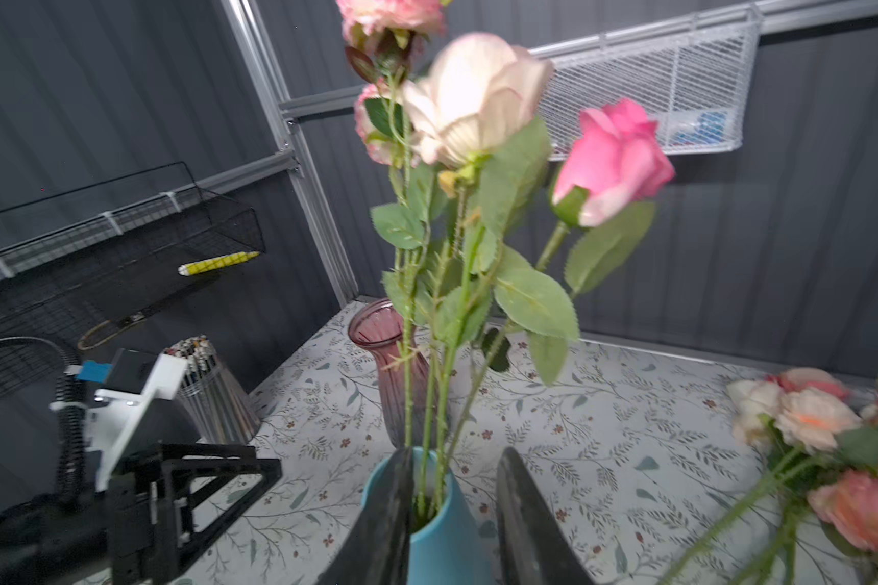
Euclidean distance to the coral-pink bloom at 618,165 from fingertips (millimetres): 140
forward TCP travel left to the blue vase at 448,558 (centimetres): 7.4
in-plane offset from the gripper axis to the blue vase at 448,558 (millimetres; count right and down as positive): (-8, 196)
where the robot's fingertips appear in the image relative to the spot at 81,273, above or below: below
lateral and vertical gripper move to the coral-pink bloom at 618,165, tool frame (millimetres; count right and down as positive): (74, -58)
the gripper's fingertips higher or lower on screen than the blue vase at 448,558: higher
